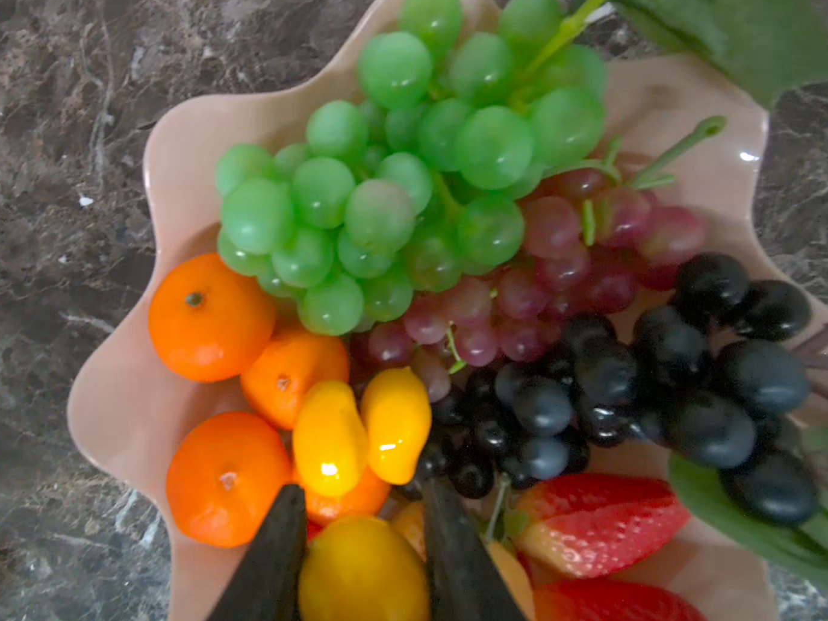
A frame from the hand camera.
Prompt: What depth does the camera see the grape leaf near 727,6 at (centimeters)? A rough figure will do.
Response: The depth is 9 centimeters.

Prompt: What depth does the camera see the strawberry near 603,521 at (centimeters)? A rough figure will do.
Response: The depth is 13 centimeters.

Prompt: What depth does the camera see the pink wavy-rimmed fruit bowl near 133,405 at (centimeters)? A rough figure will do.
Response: The depth is 15 centimeters.

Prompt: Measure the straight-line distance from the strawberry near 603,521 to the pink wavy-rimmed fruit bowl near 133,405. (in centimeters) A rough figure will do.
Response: 17 centimeters

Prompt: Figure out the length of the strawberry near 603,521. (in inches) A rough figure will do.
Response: 2 inches or so.

